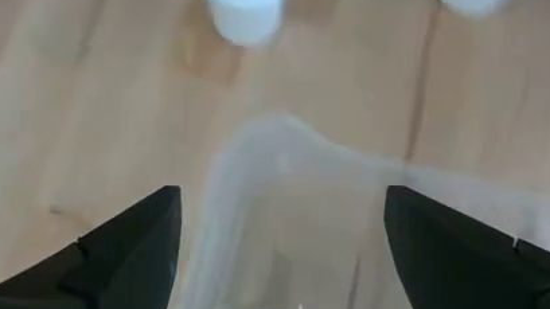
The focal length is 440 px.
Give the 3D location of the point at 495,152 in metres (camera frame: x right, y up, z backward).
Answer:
(0.120, 0.001, -0.246)

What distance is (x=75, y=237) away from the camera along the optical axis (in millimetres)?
228

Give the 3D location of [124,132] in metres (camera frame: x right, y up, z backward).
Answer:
(-0.083, 0.012, -0.237)

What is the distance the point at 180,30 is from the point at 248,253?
0.429ft

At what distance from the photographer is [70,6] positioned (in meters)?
0.246

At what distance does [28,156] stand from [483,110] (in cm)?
25.3

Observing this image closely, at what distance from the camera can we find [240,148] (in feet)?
0.786

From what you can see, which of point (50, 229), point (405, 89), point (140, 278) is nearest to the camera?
point (140, 278)

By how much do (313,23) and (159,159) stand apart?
0.117 m

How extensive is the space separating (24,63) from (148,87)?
0.073 m

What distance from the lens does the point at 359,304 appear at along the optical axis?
231 millimetres

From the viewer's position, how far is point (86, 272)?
0.063 m

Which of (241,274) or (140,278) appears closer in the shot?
(140,278)

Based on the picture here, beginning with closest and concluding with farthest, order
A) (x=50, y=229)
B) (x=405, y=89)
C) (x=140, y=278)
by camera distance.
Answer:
(x=140, y=278)
(x=50, y=229)
(x=405, y=89)

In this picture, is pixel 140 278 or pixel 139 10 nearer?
pixel 140 278

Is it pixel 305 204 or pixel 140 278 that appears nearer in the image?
pixel 140 278

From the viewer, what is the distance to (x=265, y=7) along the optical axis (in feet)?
0.684

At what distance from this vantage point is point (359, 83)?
0.814 ft

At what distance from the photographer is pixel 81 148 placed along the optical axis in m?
0.235

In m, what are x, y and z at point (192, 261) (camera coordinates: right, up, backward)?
(-0.043, -0.056, -0.230)

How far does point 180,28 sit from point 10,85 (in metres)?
0.102

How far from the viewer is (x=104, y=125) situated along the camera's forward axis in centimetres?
23.7

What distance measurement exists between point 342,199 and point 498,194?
8.4 centimetres
